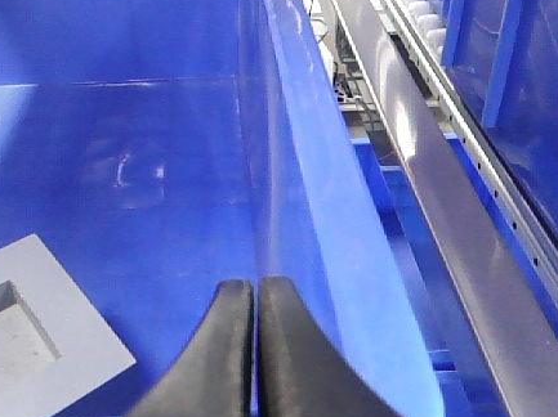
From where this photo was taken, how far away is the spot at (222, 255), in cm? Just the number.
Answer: 39.2
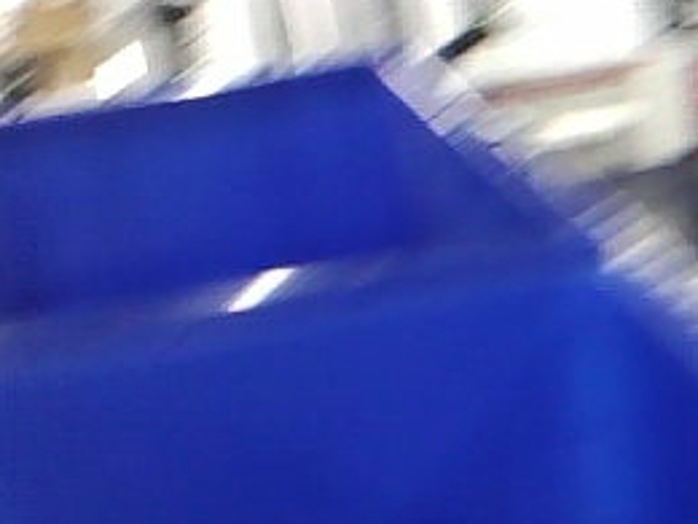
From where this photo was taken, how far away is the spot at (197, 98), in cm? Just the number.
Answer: 111.0
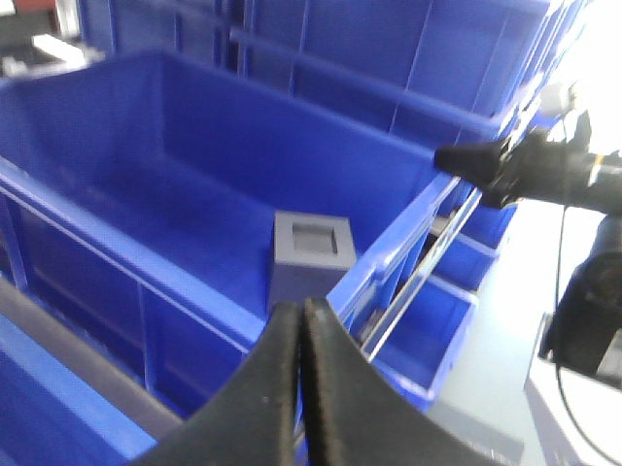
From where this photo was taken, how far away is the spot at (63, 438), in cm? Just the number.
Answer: 29.5
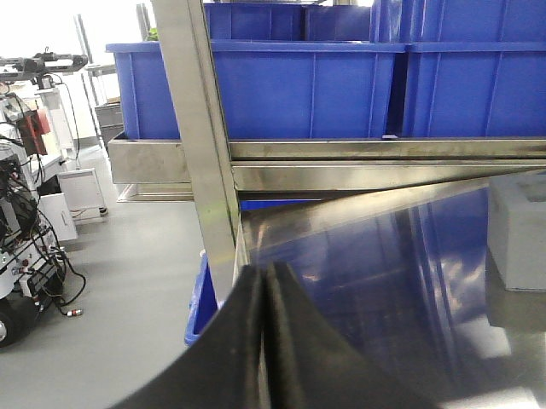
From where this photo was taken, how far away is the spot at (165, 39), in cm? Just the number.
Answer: 58.5
